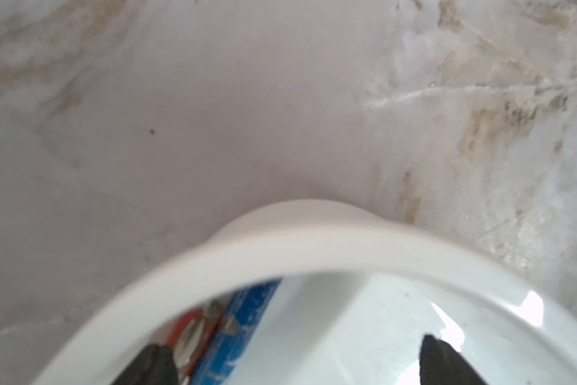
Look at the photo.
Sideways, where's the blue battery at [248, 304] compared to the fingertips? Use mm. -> left by 14
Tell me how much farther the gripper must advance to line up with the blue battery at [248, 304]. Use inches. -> 0.7
